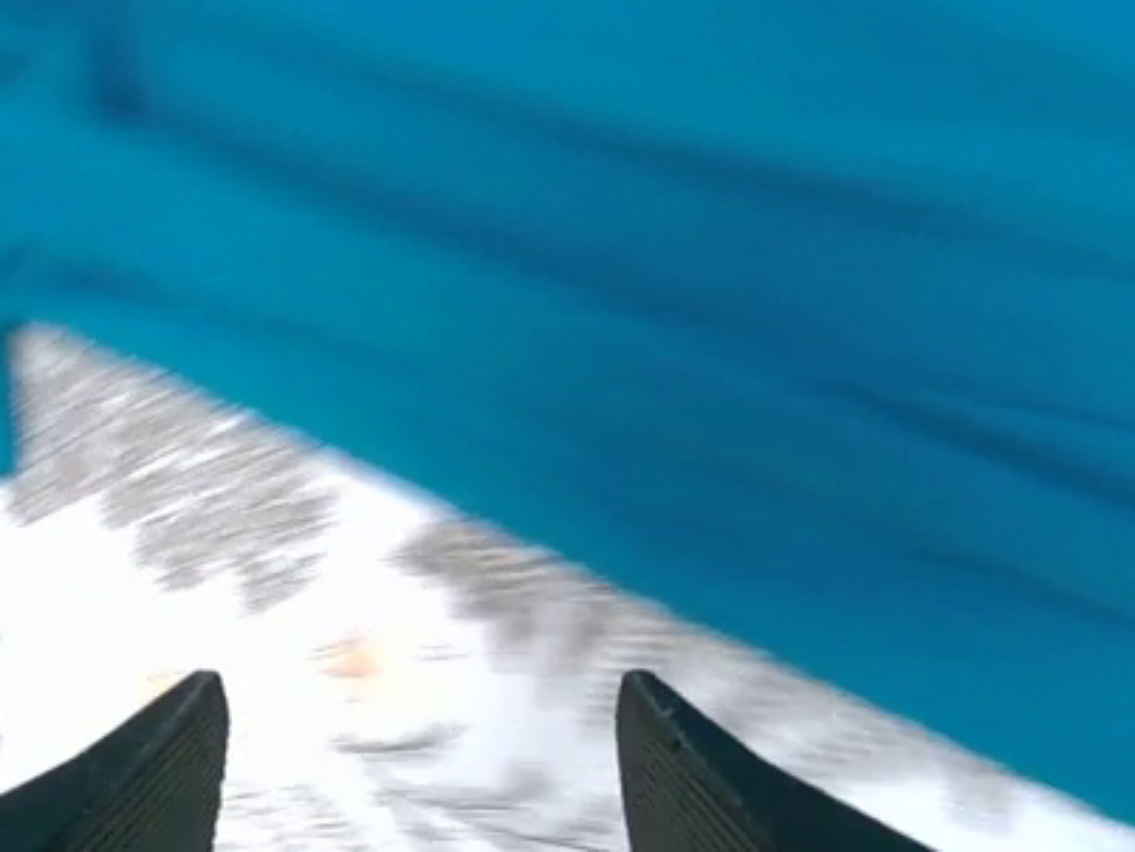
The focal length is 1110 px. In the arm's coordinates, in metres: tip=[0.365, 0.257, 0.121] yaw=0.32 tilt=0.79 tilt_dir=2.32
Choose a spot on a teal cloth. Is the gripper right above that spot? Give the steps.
Teal cloth: at (814, 241)
Spot straight below the gripper: (612, 563)
Offset right in the image ~ 0.039 m
Offset up in the image ~ 0.067 m
Image right, in the arm's axes = (cos(yaw), sin(yaw)) = (cos(0.32), sin(0.32)) = (0.949, 0.315)
Image up, in the arm's axes = (-sin(yaw), cos(yaw)) = (-0.315, 0.949)
Move = offset right * image right + offset up * image up = 0.039 * (0.949, 0.315) + 0.067 * (-0.315, 0.949) = (0.016, 0.076) m
New position = tip + move = (0.365, 0.257) + (0.016, 0.076) = (0.381, 0.333) m
Distance to move = sqrt(0.016**2 + 0.076**2) = 0.078 m
Lined up (within 0.02 m)? 0.078 >= 0.02, so no
